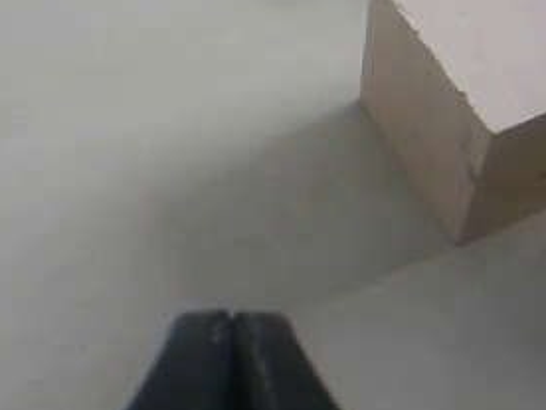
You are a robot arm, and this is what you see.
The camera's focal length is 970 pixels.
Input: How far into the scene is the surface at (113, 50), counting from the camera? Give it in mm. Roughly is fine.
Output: about 437 mm
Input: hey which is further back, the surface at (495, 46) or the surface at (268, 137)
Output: the surface at (268, 137)
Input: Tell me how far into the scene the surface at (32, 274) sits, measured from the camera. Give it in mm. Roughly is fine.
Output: about 381 mm
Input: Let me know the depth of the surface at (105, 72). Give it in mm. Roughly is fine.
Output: about 430 mm
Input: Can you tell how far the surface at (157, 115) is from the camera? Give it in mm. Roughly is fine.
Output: about 418 mm
